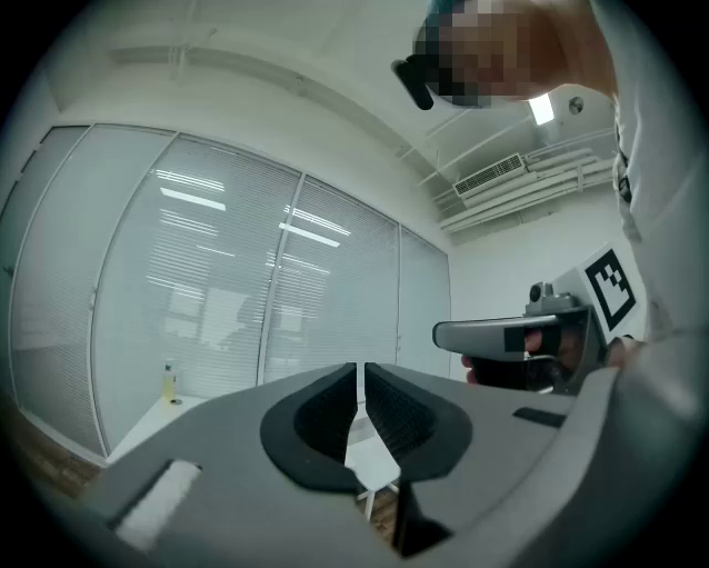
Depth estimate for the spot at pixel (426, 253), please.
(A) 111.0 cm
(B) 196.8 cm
B
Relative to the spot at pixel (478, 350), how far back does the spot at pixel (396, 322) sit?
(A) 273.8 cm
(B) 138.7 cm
B
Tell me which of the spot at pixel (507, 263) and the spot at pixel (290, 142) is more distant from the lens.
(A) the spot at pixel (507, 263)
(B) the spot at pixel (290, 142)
A
